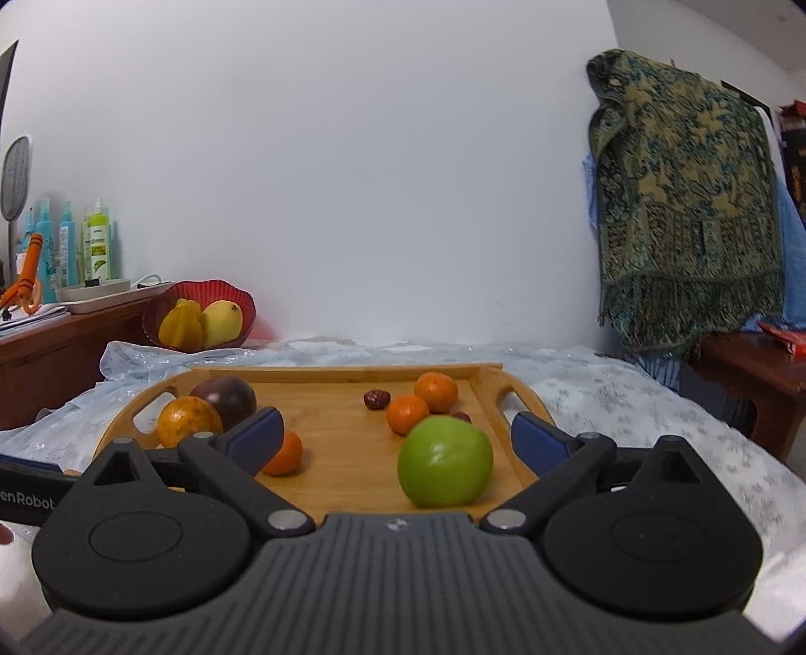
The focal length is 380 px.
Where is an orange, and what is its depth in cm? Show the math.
Position in the image: (407, 410)
Edges: (389, 426), (422, 398)
Apparent size = √((422 − 389)² + (426 − 398)²) = 43 px
True size ≈ 3.6 cm
Distance from the camera = focal length × true size ÷ apparent size = 380 × 3.6 ÷ 43 = 31.8 cm
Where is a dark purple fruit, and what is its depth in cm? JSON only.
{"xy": [233, 399], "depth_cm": 29.8}
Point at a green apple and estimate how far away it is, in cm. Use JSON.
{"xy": [446, 456], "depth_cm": 20.0}
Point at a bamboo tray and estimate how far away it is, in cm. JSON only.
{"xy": [348, 471], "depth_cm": 26.1}
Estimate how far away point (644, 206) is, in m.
0.578
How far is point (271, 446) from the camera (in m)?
0.116
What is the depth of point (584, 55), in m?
0.630
